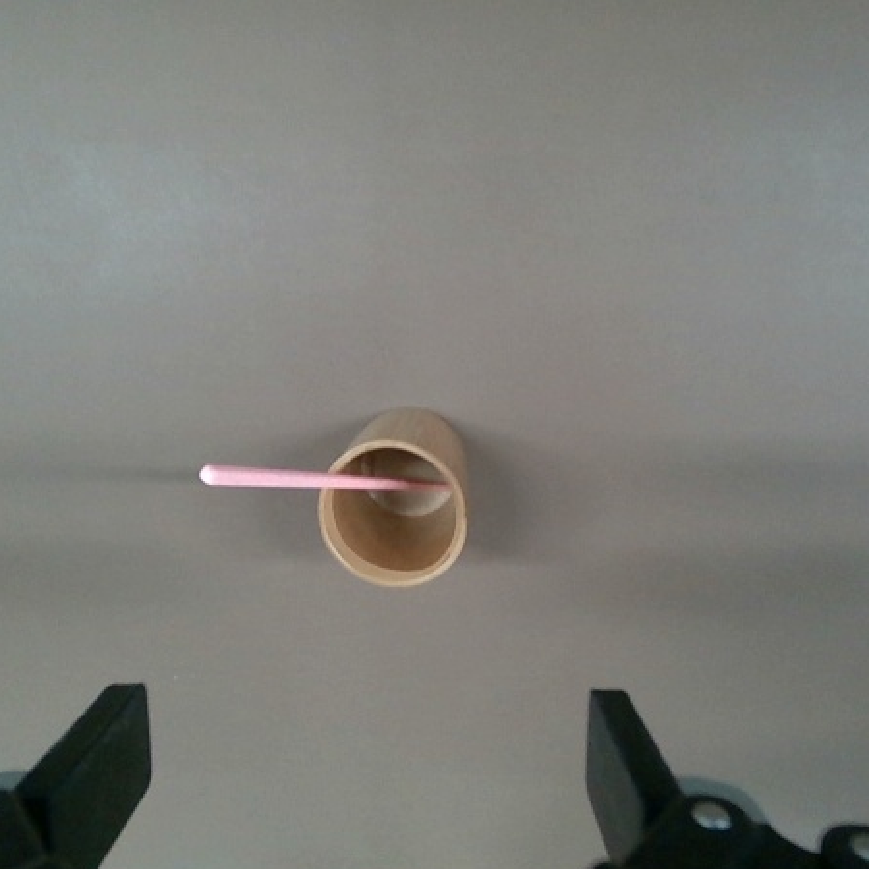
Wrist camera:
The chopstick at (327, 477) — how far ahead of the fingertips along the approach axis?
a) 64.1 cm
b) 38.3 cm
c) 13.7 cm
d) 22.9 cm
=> d
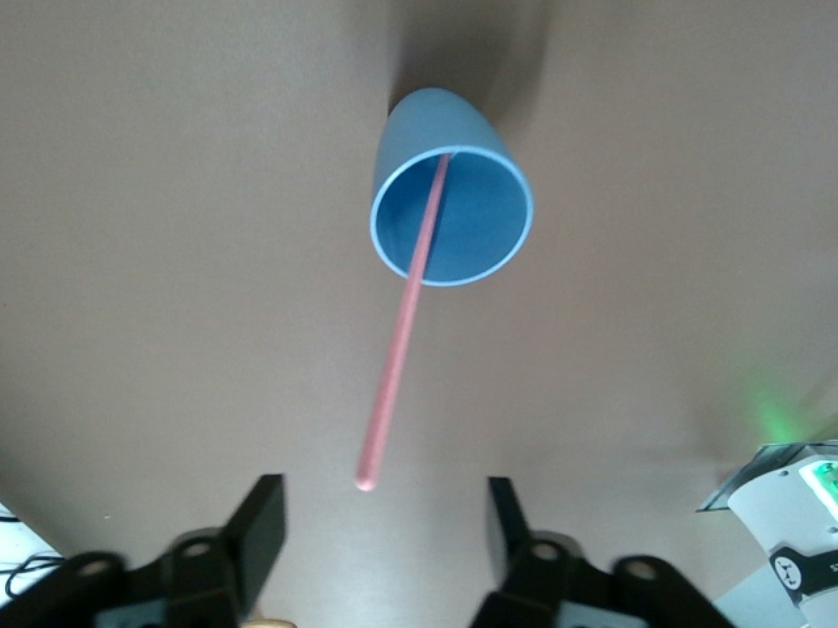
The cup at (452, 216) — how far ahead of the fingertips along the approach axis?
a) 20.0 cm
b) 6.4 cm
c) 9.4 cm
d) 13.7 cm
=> d
